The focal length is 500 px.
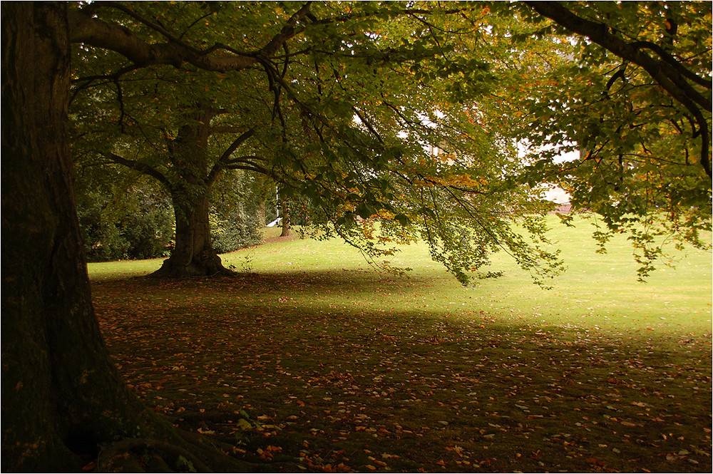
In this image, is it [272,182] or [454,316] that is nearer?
[454,316]

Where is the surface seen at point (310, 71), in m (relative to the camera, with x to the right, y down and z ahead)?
(-1.01, -3.64, 11.09)

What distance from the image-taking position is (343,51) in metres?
5.93

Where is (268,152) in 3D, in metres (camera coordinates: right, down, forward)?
(-2.55, -2.43, 14.57)

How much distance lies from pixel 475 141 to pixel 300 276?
1052 centimetres

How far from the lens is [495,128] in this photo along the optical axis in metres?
11.9

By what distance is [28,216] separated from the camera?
3143 mm

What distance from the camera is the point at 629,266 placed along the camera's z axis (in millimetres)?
22875

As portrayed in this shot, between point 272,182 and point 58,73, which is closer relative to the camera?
point 58,73

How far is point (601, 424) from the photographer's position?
209 inches

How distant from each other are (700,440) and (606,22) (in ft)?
17.2

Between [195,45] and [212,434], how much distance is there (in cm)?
701

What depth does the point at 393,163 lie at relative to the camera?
380 inches

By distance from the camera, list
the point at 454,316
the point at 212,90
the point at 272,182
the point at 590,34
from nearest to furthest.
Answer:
the point at 590,34 < the point at 212,90 < the point at 454,316 < the point at 272,182

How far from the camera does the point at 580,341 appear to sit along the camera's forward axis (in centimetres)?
1009

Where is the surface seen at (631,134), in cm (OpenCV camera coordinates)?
(374, -140, 685)

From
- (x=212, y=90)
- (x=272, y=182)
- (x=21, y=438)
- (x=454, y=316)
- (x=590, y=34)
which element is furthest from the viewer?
(x=272, y=182)

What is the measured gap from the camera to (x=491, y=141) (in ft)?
38.1

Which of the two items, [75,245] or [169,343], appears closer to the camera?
[75,245]

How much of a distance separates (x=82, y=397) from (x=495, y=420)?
3.88 meters

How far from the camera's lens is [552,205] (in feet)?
35.7

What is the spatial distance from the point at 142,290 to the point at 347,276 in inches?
324

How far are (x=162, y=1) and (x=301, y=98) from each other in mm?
2763
